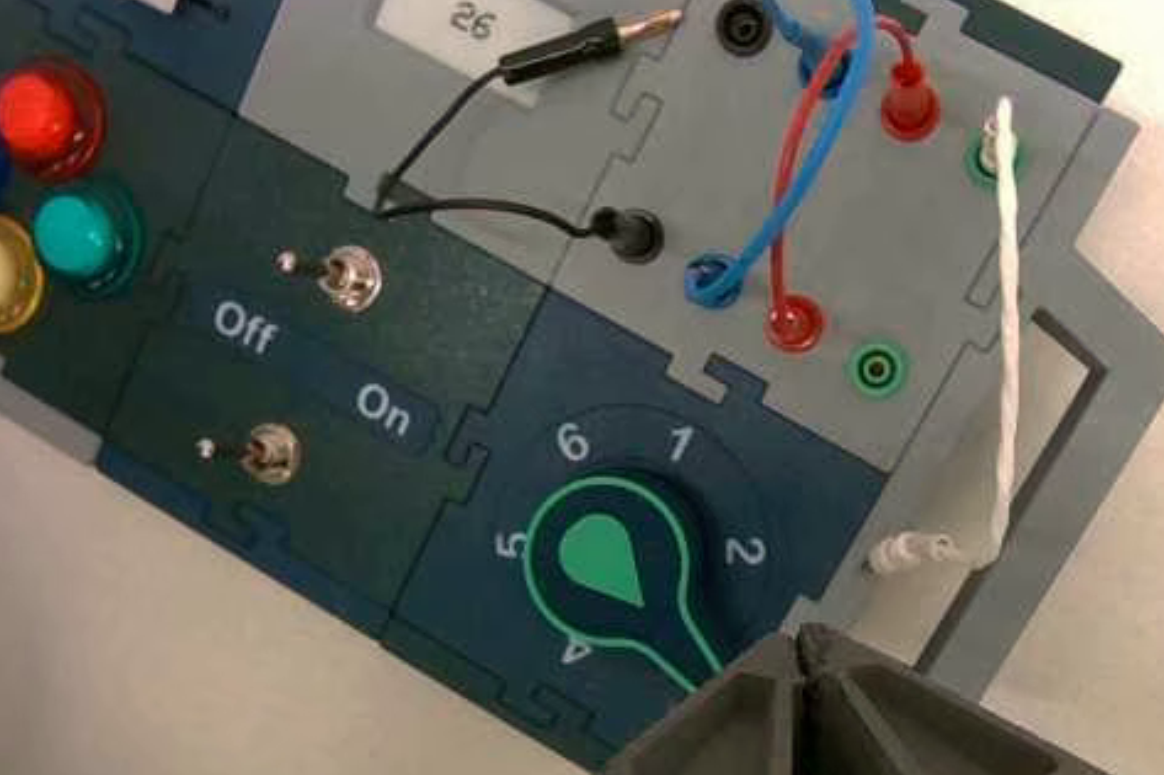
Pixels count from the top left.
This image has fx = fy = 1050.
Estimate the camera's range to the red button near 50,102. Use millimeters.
283 millimeters.
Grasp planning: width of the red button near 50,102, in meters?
0.028 meters.
